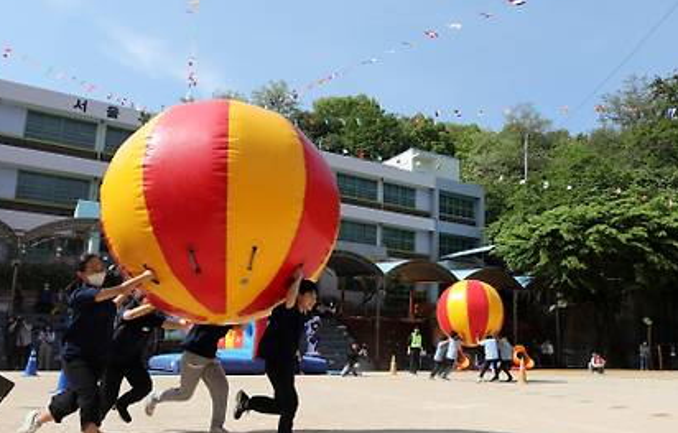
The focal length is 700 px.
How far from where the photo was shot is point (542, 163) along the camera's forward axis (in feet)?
196

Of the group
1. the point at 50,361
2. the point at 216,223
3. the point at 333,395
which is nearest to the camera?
the point at 216,223

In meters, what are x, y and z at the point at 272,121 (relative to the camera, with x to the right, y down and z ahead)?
(-0.57, -0.82, 6.09)

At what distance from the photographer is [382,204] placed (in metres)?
42.3

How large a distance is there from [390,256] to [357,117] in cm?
2113

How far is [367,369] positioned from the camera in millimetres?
27951

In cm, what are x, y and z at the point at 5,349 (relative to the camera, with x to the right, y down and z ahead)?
(-935, 375, 2024)

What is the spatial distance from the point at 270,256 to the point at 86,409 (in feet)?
6.04

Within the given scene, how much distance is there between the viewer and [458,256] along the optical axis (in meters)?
39.4

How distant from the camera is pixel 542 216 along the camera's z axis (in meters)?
31.3

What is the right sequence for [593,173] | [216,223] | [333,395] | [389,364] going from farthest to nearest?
1. [593,173]
2. [389,364]
3. [333,395]
4. [216,223]

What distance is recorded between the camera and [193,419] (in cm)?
857

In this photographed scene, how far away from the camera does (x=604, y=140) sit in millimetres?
64068

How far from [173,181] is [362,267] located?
23005mm

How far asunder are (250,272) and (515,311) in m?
27.4

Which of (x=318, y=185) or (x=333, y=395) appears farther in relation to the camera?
(x=333, y=395)

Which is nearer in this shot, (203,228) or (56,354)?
(203,228)

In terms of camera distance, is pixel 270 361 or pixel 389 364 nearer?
pixel 270 361

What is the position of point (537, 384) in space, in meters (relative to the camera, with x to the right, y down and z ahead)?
(5.06, 4.28, 17.70)

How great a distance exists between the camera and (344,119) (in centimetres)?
6014

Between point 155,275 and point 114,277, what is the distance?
3.56 ft

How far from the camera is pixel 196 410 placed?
952 cm

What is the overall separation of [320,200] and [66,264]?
881 inches
